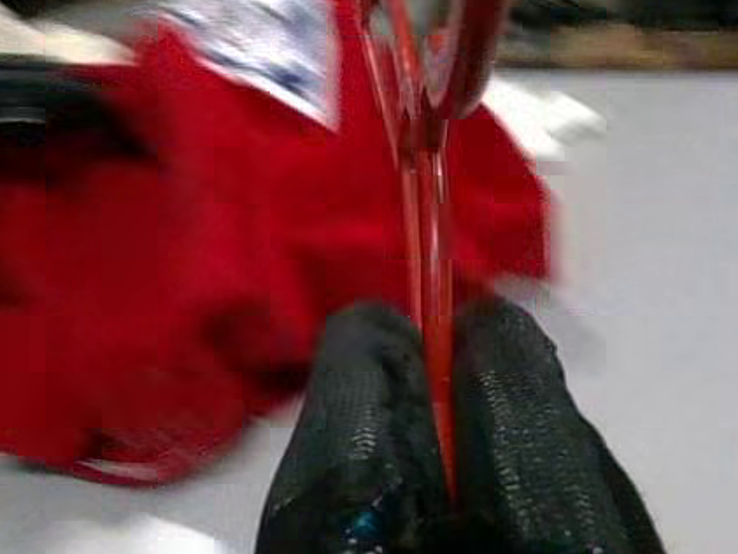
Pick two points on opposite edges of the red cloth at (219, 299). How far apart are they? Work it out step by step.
Real size ≈ 13.7 cm
Endpoints: (93, 134), (292, 394)
Size in the image = sqrt((292 - 93)^2 + (394 - 134)^2) = 327 px
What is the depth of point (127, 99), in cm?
30.0
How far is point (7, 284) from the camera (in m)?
0.291
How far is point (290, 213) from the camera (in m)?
0.302
